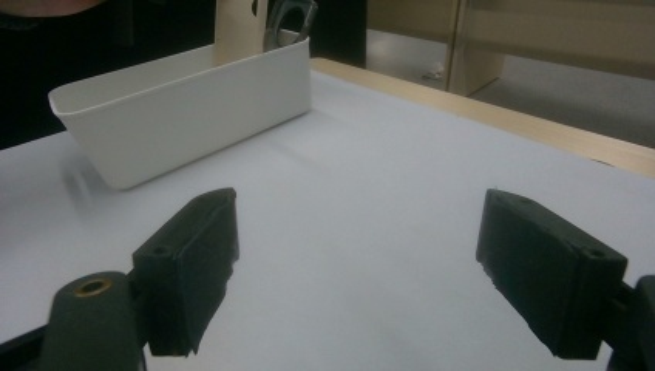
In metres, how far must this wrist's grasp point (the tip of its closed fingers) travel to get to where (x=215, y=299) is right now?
0.052

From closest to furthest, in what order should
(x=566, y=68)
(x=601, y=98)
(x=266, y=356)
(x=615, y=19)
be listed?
(x=266, y=356) < (x=615, y=19) < (x=601, y=98) < (x=566, y=68)

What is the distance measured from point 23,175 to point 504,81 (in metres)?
2.377

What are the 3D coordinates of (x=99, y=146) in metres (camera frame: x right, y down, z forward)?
(-0.215, -0.037, 0.315)

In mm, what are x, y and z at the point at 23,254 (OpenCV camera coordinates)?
(-265, 60, 292)

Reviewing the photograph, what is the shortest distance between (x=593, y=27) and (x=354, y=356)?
5.395ft

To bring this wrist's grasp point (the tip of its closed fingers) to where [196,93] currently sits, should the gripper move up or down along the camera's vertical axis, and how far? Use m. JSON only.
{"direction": "up", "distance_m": 0.102}

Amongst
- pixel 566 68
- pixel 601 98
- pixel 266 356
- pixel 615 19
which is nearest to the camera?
pixel 266 356

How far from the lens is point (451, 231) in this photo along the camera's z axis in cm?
27.1

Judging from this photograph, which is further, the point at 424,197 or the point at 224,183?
the point at 224,183

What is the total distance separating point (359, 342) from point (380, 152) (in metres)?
0.214

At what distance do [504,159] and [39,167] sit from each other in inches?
21.04

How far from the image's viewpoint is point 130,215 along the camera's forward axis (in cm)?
32.2

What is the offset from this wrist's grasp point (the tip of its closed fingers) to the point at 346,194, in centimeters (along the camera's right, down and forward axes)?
(1.0, 0.2, 20.6)

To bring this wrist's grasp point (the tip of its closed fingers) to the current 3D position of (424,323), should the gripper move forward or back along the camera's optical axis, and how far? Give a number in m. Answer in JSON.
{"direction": "forward", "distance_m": 0.101}

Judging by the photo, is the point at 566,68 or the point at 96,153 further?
the point at 566,68

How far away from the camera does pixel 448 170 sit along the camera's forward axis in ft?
1.095

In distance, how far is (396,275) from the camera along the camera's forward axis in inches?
9.56

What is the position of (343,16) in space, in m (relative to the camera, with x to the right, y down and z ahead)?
(0.058, -0.591, 1.170)

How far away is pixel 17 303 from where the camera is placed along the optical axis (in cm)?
25.2

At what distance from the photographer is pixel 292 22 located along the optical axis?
1.517 feet

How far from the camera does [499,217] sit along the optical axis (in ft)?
0.288

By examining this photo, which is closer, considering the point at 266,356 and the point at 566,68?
the point at 266,356

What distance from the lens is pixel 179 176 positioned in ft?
1.197

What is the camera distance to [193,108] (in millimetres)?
352

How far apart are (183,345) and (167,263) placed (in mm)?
19

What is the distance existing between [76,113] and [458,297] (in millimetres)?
344
